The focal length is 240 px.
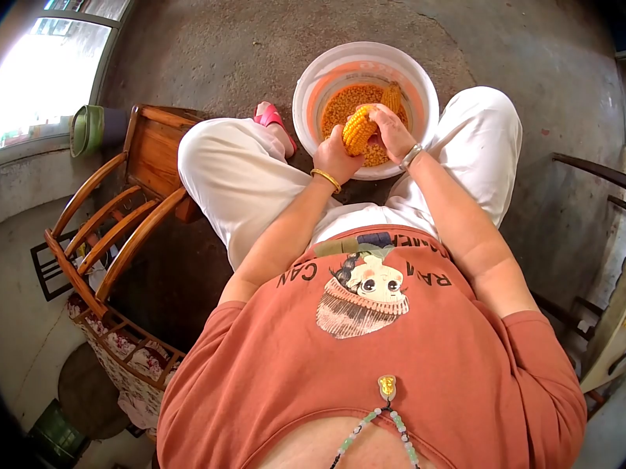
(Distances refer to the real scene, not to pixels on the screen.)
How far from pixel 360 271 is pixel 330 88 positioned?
559 millimetres

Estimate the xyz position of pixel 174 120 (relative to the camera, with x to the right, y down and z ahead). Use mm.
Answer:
(-390, -313, 531)

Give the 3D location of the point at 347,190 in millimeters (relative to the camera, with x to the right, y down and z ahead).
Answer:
(119, -157, 832)

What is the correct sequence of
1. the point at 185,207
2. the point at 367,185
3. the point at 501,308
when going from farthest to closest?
the point at 367,185, the point at 185,207, the point at 501,308

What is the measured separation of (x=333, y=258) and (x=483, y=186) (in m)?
0.267

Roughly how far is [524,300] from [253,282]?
1.202 ft

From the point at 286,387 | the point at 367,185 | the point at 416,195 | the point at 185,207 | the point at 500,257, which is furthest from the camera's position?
the point at 367,185

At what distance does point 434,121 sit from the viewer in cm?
41.3

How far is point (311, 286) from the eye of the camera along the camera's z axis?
0.267 meters

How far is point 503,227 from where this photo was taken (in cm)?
76.2

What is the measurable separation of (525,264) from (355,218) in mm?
981

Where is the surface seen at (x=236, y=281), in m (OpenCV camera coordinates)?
(-0.115, 0.070, 0.344)

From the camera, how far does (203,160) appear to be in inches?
14.22

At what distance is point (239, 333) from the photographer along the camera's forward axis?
23.2 cm

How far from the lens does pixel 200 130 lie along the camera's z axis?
0.362m

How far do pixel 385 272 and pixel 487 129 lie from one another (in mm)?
283

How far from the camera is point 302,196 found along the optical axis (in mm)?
413

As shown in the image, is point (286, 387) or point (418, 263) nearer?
point (286, 387)

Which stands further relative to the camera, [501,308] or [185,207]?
[185,207]

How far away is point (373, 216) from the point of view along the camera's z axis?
373 mm

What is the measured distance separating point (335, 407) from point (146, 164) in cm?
78.5

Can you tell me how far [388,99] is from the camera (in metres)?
0.552
